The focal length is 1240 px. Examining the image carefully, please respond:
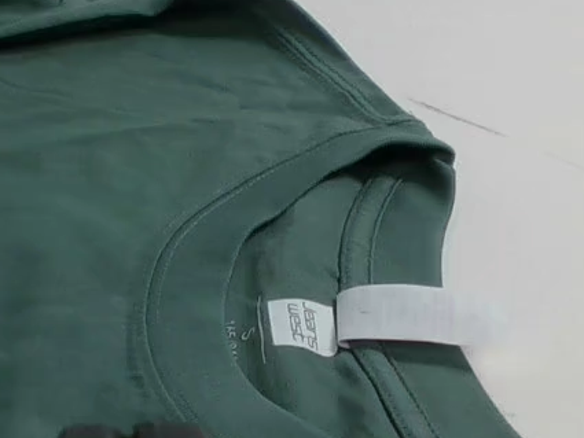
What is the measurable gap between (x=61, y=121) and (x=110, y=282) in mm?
100

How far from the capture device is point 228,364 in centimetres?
34.3

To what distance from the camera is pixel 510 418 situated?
33.5 cm

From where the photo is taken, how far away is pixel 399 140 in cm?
41.2

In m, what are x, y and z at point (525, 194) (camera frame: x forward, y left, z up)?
(0.420, -0.074, 0.008)

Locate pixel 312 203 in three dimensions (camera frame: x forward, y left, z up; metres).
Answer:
(0.409, -0.007, 0.005)

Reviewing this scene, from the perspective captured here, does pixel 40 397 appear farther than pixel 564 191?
No

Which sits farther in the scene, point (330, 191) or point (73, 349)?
point (330, 191)

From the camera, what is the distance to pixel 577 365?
35.2 centimetres

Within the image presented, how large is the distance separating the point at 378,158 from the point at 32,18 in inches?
6.49

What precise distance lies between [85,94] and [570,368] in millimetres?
209

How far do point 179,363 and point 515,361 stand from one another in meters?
0.090

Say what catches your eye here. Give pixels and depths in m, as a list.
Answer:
- ribbed collar (176,280): 0.373 m
- white neck label (408,315): 0.358 m

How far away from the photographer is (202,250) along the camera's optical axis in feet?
1.269

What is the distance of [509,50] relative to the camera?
19.86 inches

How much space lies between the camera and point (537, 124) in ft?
1.501

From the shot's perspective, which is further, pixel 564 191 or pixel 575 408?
pixel 564 191

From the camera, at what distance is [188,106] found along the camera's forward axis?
1.517 ft
